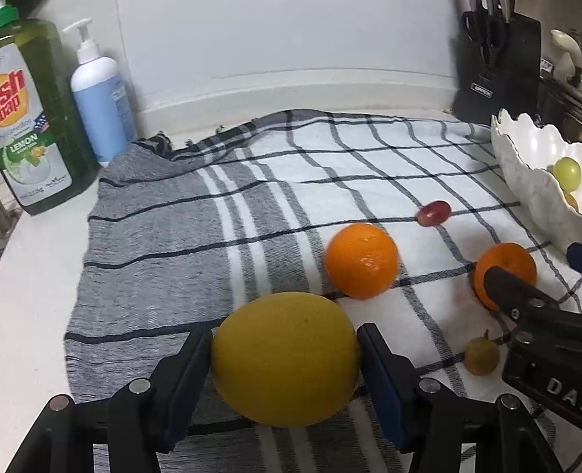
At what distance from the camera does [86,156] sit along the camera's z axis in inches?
10.62

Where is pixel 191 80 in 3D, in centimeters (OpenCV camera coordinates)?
(-12.8, -20.7, 33.1)

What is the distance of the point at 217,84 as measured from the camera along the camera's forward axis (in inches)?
13.60

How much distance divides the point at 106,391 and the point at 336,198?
22.5 cm

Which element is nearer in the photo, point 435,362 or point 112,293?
point 435,362

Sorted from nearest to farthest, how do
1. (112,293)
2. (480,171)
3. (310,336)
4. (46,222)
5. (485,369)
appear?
(310,336) → (485,369) → (112,293) → (46,222) → (480,171)

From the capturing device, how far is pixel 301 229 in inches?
8.78

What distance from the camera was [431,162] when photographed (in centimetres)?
30.5

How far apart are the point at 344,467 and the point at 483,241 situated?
0.21 metres

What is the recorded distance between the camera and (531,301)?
9.6 cm

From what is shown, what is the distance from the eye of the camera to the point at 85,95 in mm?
229

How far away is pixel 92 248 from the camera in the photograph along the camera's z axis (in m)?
0.20

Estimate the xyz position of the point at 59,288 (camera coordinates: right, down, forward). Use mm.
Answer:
(-189, 39, 183)

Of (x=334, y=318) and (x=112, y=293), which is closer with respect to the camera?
(x=334, y=318)

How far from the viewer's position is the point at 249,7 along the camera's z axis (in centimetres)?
28.4

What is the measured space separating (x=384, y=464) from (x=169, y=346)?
13.5 centimetres

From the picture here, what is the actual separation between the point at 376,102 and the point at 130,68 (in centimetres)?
35.7

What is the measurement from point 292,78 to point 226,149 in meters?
0.16

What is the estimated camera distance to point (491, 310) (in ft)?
0.55

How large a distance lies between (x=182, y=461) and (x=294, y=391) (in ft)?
0.28

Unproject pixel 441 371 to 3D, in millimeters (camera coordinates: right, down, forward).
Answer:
(88, 76, 141)

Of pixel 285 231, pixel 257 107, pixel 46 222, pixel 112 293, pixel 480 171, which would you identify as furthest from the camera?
pixel 257 107

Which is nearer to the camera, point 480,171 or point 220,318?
point 220,318
